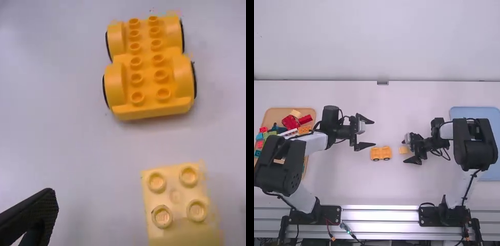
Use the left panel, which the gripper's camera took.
Lining up the fingers on the orange-yellow car chassis at (150, 74) means moving them 0.1 centimetres to the left and 4.4 centimetres up.
The approach-axis offset between the TCP and the orange-yellow car chassis at (150, 74) is 6.7 centimetres.
